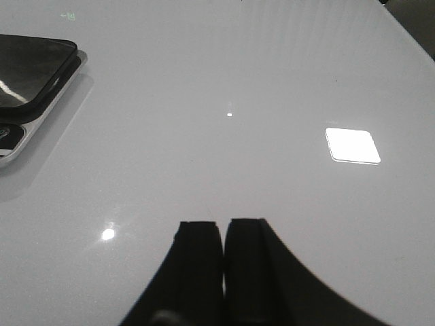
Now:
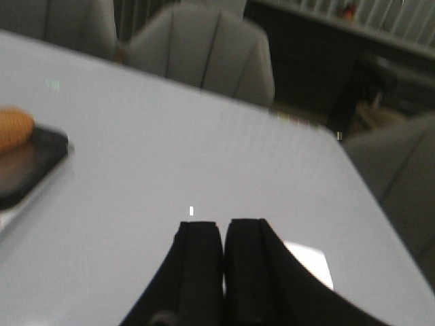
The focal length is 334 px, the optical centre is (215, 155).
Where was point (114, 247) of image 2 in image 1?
[147, 145]
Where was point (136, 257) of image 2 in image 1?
[172, 152]
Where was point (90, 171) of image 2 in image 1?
[109, 76]
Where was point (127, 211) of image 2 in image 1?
[154, 110]
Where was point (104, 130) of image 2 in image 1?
[115, 32]
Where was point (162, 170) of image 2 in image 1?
[184, 63]
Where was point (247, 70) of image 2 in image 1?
out of view
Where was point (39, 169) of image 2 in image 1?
[52, 78]
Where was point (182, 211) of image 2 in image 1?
[212, 102]
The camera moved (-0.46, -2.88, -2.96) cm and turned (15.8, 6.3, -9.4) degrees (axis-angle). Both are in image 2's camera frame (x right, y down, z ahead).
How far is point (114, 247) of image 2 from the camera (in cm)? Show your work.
Match in image 1: (147, 145)
Lens distortion: small
With the camera's turn undone = (147, 145) rotated by (-15.8, -6.3, 9.4) degrees = (100, 225)
Parallax in y = 225 − 247 = -22 px
Pixels from centre = 225 − 155 = 70 px
Depth = (focal length × move down − pixels from centre × move ahead) ÷ parallax = (334 × (-2.88) − 70 × (-2.96)) ÷ (-22) = (-961.92 − (-207.2)) ÷ (-22) = -754.72 ÷ (-22) = 34.3 cm
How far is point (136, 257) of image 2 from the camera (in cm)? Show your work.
Match in image 1: (172, 152)
Lens distortion: small
With the camera's turn undone = (172, 152) rotated by (-15.8, -6.3, 9.4) degrees = (125, 236)
Parallax in y = 236 − 257 = -21 px
Pixels from centre = 236 − 155 = 81 px
Depth = (focal length × move down − pixels from centre × move ahead) ÷ parallax = (334 × (-2.88) − 81 × (-2.96)) ÷ (-21) = (-961.92 − (-239.76)) ÷ (-21) = -722.16 ÷ (-21) = 34.4 cm
